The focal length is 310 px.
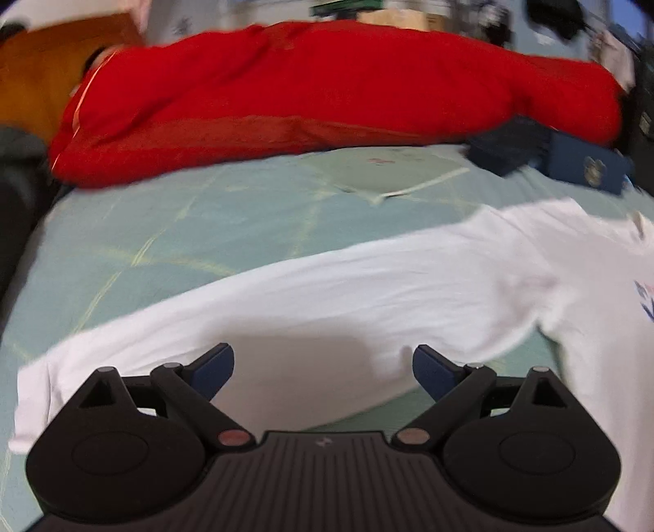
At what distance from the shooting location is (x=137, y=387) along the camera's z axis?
0.264ft

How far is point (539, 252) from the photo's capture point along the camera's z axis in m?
0.231

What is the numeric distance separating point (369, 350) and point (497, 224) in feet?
0.625

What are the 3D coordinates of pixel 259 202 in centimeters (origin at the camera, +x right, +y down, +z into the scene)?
(-7.2, -8.3, 33.1)

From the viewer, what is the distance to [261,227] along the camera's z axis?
11.48 inches

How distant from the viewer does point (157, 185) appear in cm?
40.0

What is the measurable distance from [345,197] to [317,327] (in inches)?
7.16

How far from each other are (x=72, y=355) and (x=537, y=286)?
36.6 cm

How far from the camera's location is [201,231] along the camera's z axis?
29.2cm

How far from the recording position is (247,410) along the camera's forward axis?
0.498 feet

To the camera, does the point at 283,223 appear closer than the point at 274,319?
No

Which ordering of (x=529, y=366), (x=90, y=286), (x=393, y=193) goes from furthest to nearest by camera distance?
(x=393, y=193) > (x=90, y=286) > (x=529, y=366)

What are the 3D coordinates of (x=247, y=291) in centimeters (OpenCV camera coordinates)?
(-5.5, 1.1, 21.5)

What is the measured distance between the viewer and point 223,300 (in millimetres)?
209

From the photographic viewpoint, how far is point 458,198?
1.051 ft

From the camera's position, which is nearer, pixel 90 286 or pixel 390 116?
pixel 90 286

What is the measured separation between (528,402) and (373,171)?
35.5cm

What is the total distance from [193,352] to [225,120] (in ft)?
1.163

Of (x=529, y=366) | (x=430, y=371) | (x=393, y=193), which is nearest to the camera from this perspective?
(x=430, y=371)

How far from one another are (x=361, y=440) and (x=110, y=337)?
0.209 meters

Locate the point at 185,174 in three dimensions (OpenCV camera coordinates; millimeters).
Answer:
(-208, -153, 410)

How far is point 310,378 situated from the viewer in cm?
16.6

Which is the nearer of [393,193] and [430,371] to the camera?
[430,371]
